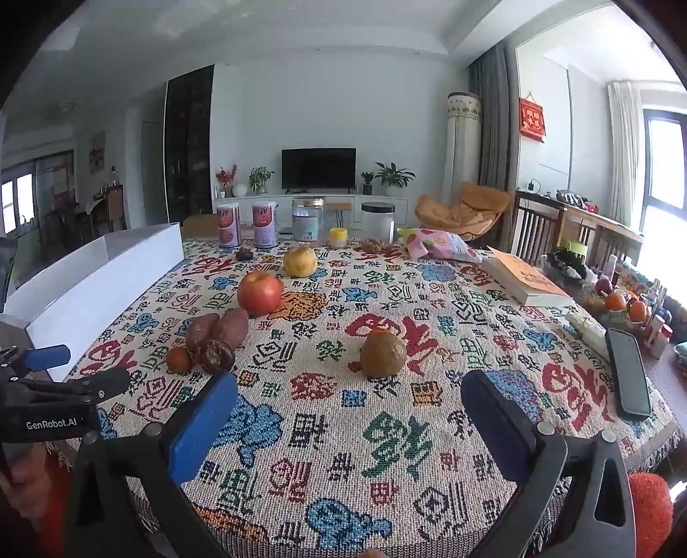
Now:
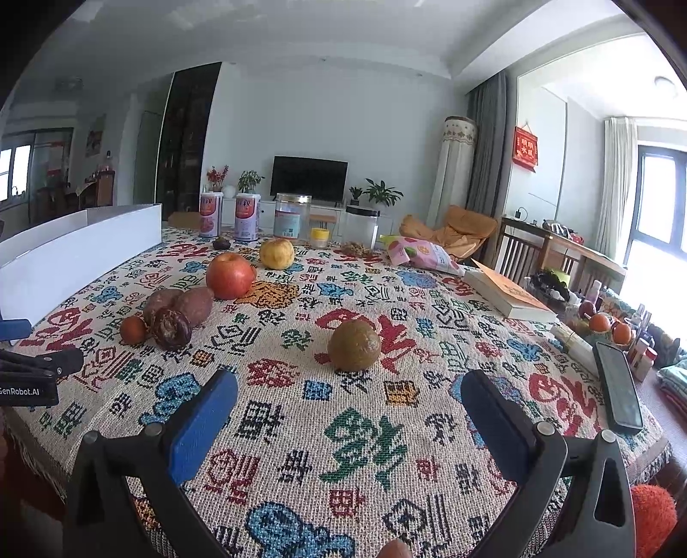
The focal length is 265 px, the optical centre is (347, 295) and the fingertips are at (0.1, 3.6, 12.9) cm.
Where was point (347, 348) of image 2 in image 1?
[377, 360]
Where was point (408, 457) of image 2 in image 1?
[433, 451]
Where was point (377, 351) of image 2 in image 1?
[403, 358]
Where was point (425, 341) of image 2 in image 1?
[446, 339]
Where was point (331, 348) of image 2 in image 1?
[362, 357]
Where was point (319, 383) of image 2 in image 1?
[355, 391]
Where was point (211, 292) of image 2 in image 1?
[245, 312]
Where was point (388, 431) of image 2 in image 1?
[416, 430]
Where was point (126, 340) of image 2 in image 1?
[173, 369]
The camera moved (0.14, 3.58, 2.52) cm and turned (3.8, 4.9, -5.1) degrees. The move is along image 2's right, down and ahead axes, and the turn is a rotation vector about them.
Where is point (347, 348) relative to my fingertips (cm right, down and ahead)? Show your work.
In image 1: (377, 360)
Lens distortion: small
Without the rotation = (377, 360) rotated by (-3.8, -4.9, 5.1) degrees = (348, 380)
Shift in y = 380 - 348 = 32 px
Pixels from centre = 380 - 295 = 85 px
Depth = (focal length · move down - pixels from centre · move ahead) / shift = (265 · 3.58 - 85 · 2.52) / 32 = (948.7 - 214.2) / 32 = 734.5 / 32 = 23.0 cm
Right of the camera = (x - centre x) · depth / focal length = (347 - 347) · 23.0 / 265 = 0.0 cm
Down from the camera = (y - centre y) · depth / focal length = (348 - 295) · 23.0 / 265 = 4.6 cm
From the fingertips = (right, down, depth) - fingertips = (0.0, 4.6, 23.0) - (0.1, 3.6, 12.9) = (-0.1, 1.0, 10.1) cm
If I closed now, would that point be between the fingertips? no
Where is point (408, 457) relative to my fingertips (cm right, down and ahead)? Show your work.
In image 1: (433, 451)
Lens distortion: too large to triangulate
Depth ≈ 16.0 cm
Right of the camera ≈ 4.3 cm
Down from the camera ≈ 11.5 cm
From the fingertips = (right, down, depth) - fingertips = (4.3, 11.5, 16.0) - (0.1, 3.6, 12.9) = (4.2, 7.9, 3.1) cm
If I closed now, would that point be between the fingertips? no
